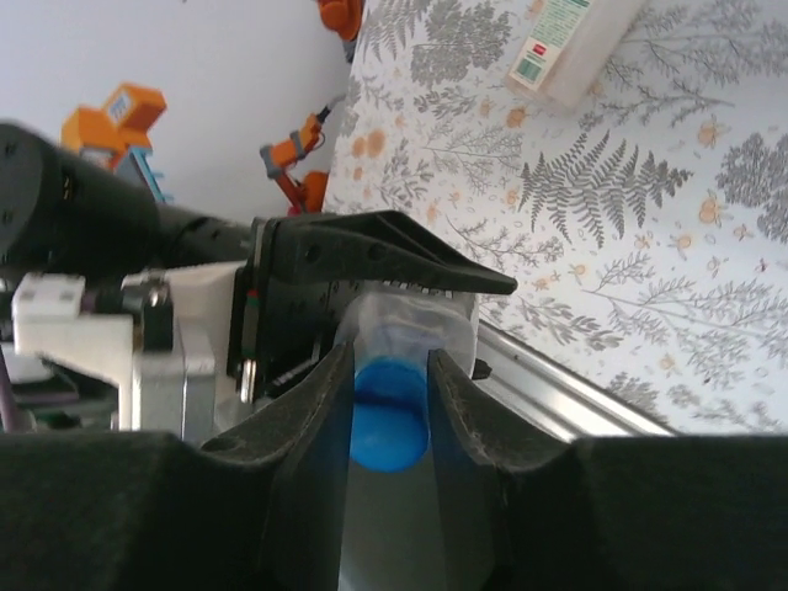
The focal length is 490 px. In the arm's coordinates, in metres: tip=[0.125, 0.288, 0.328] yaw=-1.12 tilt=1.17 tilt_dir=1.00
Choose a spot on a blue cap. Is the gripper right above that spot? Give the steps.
Blue cap: pixel (389, 436)
Going straight down, the gripper lands at: (732, 331)
Offset right in the picture ≈ 0.002 m
Offset up in the picture ≈ -0.024 m
Picture right, in the arm's axes = (cos(yaw), sin(yaw)) = (cos(-1.12), sin(-1.12)) = (0.436, -0.900)
Picture up, in the arm's axes = (-sin(yaw), cos(yaw)) = (0.900, 0.436)
Move = offset right · picture right + offset up · picture up = 0.002 · (0.436, -0.900) + (-0.024) · (0.900, 0.436) = (-0.021, -0.012) m
Goal = tip + move = (0.125, 0.288) + (-0.021, -0.012) = (0.104, 0.276) m
Length of the move = √((-0.021)² + (-0.012)²) = 0.024 m
Lined up (within 0.02 m)? 0.024 ≥ 0.02, so no
